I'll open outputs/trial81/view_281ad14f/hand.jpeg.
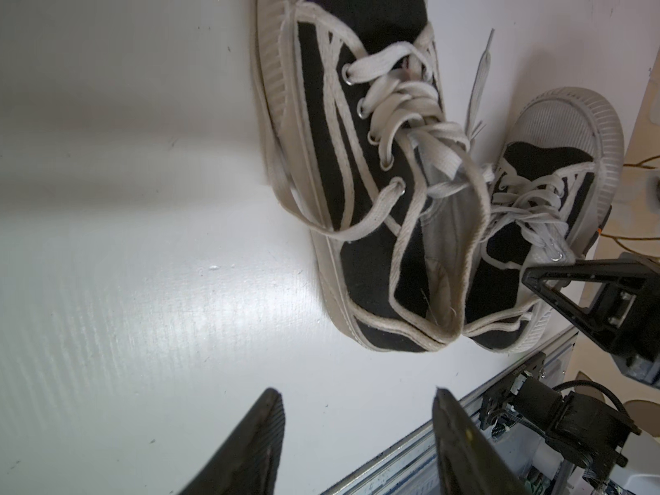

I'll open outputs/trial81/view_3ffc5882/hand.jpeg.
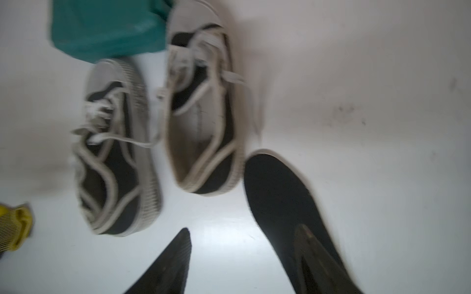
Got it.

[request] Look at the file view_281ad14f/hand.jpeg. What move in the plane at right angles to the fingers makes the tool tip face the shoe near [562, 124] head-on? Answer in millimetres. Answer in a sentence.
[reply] Jog 179 mm to the right and 68 mm up.
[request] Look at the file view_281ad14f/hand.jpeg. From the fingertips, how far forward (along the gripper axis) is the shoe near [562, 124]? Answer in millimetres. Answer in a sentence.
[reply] The shoe near [562, 124] is 198 mm ahead.
